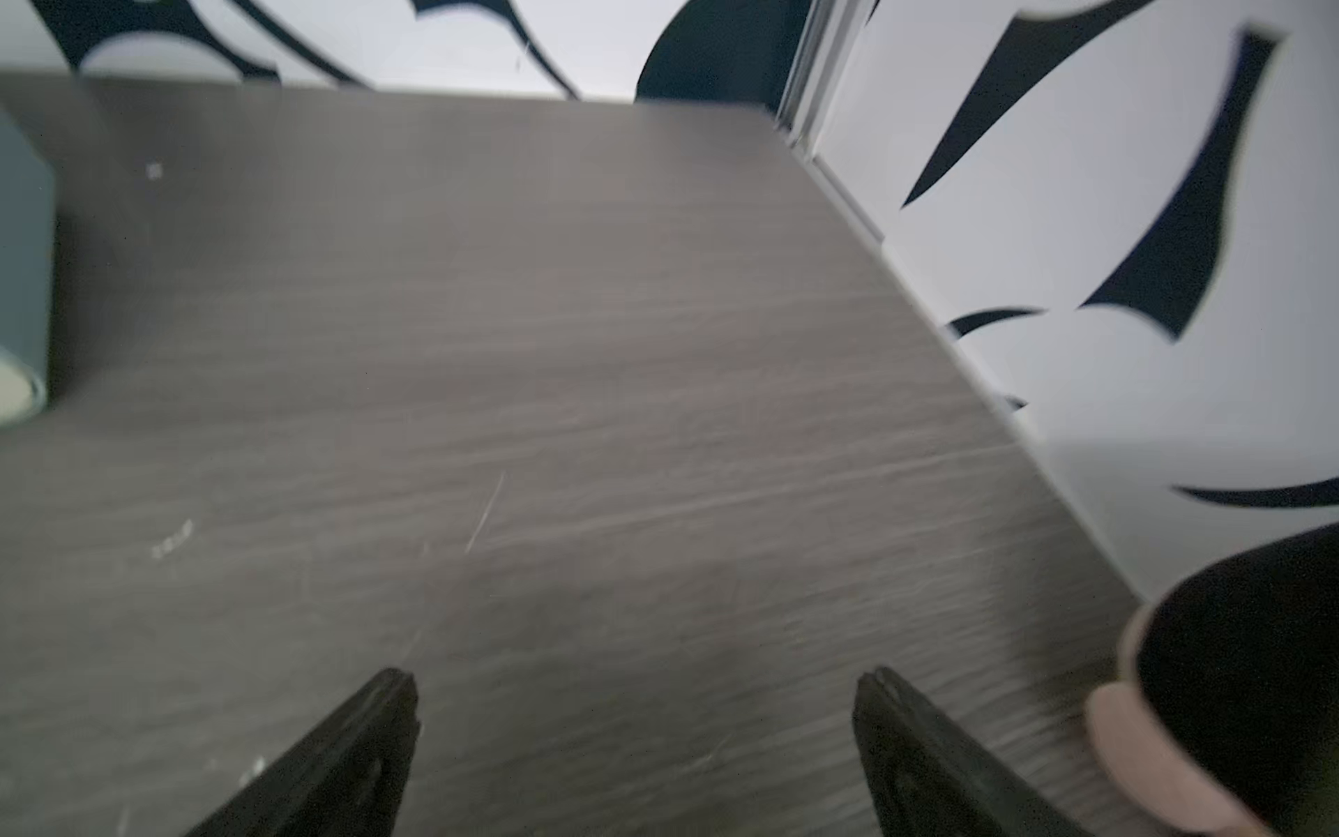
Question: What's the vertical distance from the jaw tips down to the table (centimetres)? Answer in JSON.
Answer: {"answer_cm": 5.0}

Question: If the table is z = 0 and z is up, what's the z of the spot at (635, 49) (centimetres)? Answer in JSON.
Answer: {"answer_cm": 2.7}

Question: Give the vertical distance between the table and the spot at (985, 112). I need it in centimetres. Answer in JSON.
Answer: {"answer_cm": 6.3}

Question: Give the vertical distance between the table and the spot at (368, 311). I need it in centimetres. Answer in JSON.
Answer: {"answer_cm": 0.0}

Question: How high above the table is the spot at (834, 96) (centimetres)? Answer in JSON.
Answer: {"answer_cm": 1.9}

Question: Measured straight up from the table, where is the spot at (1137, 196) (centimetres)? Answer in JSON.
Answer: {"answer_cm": 6.9}

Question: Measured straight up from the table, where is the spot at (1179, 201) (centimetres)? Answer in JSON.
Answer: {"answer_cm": 7.5}

